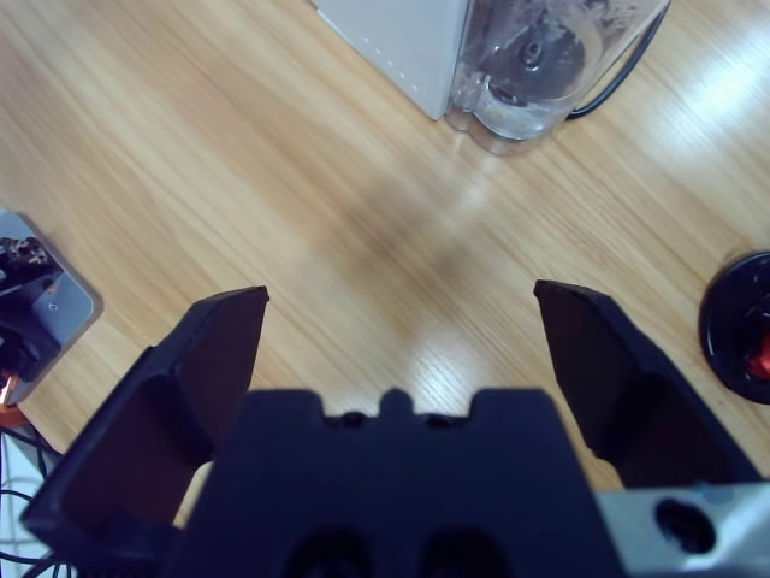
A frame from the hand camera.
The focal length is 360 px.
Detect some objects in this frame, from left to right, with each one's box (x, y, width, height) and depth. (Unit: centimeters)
- white appliance: [314, 0, 354, 146], 19.0 cm
- clear plastic water tank: [448, 0, 220, 149], 17.9 cm
- black round bowl: [699, 252, 71, 153], 25.0 cm

